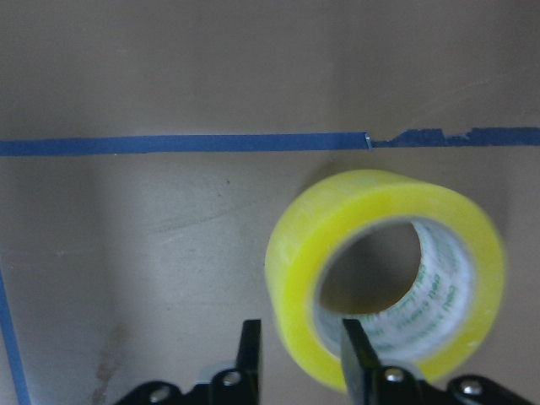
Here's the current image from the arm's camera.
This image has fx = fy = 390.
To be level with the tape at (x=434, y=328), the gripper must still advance 4.8 cm.
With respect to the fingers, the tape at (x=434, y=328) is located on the right.
